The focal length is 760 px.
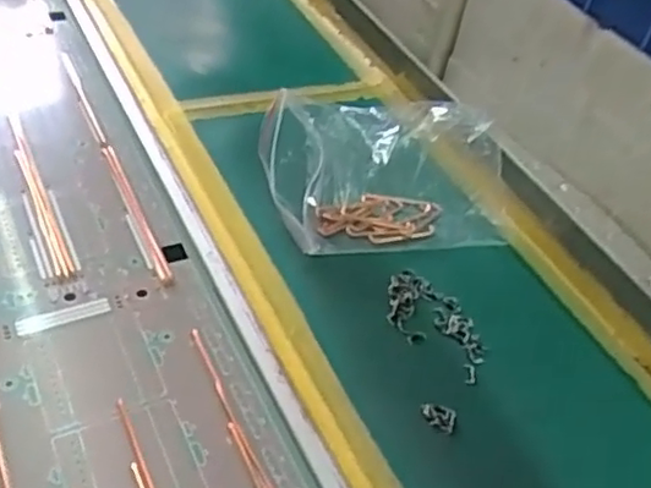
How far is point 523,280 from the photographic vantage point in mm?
449

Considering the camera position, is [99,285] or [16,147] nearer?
[99,285]

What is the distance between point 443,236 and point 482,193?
3.7 centimetres

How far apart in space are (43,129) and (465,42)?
1.176 feet

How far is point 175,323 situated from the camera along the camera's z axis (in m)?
0.407

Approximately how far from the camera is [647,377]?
0.414m

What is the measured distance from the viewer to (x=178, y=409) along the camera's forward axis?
0.369 metres

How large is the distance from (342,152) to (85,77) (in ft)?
0.777

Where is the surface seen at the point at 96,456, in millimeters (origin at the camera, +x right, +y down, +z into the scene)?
(-105, 98, 347)

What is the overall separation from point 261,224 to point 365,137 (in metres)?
0.081

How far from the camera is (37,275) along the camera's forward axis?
422 millimetres

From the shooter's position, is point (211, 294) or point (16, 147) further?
point (16, 147)

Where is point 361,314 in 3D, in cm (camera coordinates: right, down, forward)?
(2.0, 3.9, 41.2)

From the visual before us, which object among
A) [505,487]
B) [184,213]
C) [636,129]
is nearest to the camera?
[505,487]

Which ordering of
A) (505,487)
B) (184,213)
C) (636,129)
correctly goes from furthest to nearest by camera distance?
(636,129) > (184,213) > (505,487)

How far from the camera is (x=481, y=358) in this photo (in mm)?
402

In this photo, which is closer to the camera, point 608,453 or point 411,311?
point 608,453

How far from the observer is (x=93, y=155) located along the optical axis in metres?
0.497

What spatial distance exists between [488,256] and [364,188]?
0.287ft

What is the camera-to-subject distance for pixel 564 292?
44.7 cm

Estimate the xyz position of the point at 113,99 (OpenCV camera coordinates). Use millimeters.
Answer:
(-155, -106, 553)

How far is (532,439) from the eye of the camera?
36.4 centimetres

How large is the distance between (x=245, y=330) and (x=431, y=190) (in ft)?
0.508
